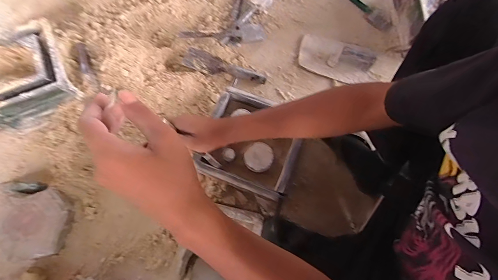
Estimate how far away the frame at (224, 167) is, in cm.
68.4
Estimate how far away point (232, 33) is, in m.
0.825
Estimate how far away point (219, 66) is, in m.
0.812
